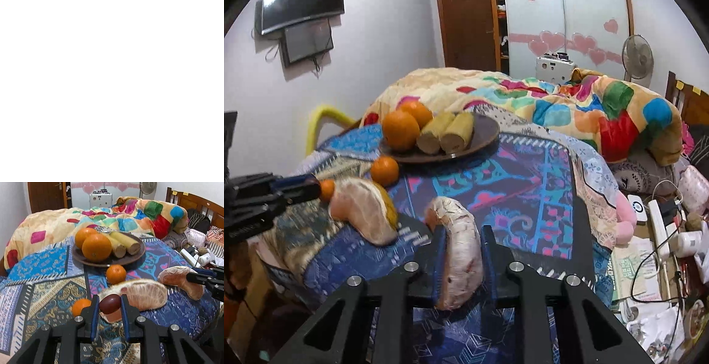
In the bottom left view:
**Question:** Now determine: pixel column 147, row 260 or the rumpled colourful blanket at column 128, row 216, which is farther from the camera?
a. pixel column 147, row 260
b. the rumpled colourful blanket at column 128, row 216
**Answer:** b

**Question:** what depth is pixel column 46, row 281 at
a. 59.6cm
b. 35.9cm
c. 21.7cm
**Answer:** c

**Question:** Order the brown plate at column 139, row 256 and the small dark red fruit at column 110, row 303 by distance to the camera: which is closest?
a. the brown plate
b. the small dark red fruit
**Answer:** b

**Question:** Give the depth of pixel column 133, row 285 relative to the camera.
a. 32.1cm
b. 16.5cm
**Answer:** b

